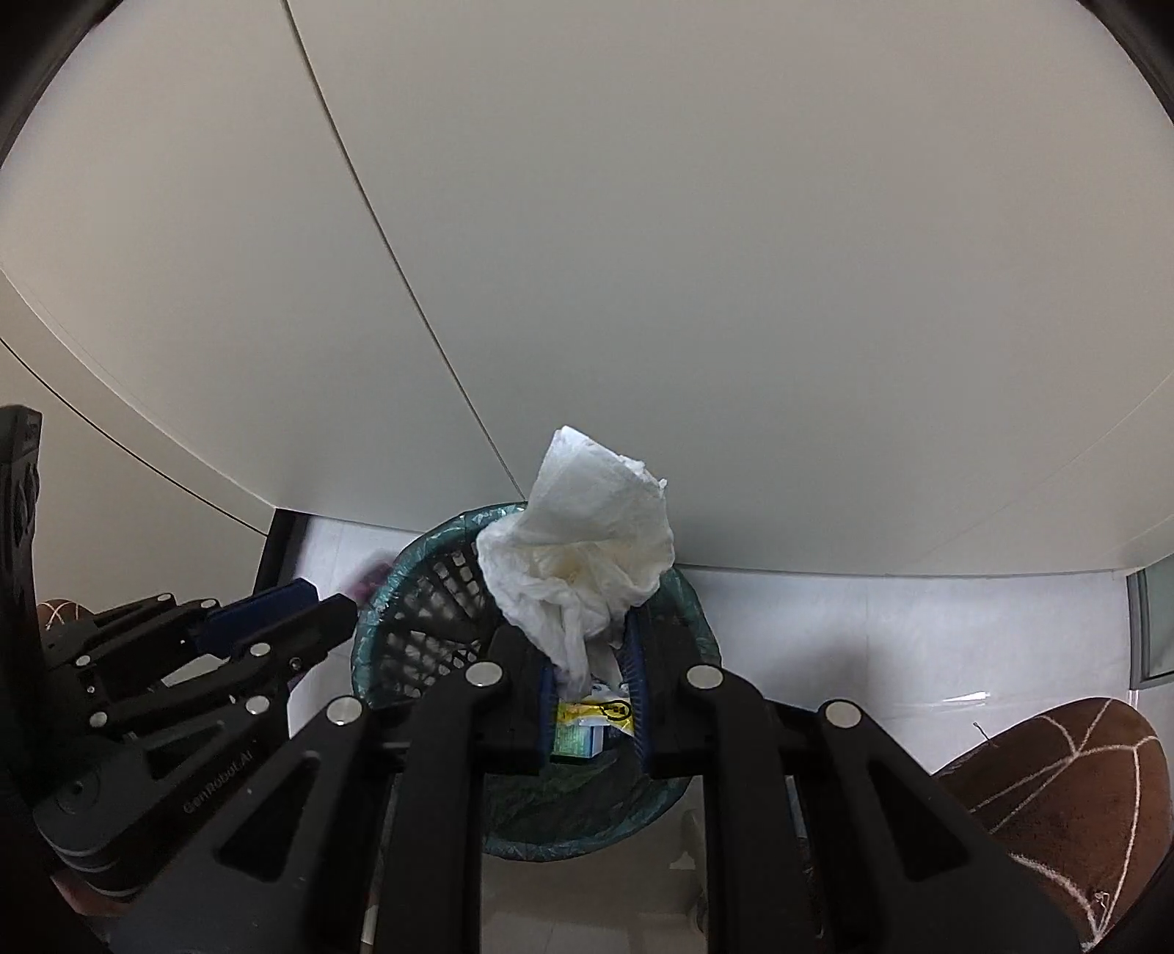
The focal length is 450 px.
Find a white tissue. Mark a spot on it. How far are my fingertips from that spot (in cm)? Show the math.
Where the fingertips would meet: at (602, 604), depth ≈ 12.9 cm
White tissue: at (585, 555), depth ≈ 9.1 cm
Forward = object depth − fingertip depth = 9.1 − 12.9 = -3.8 cm
Right of the fingertips ≈ -0.4 cm
Down from the fingertips ≈ -2.1 cm
Distance = √(forward² + right² + down²) = √((-3.8)² + (-0.4)² + (-2.1)²) = 4.4 cm
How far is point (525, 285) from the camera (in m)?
0.150
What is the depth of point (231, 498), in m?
0.458
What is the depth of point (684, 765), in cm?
6.5
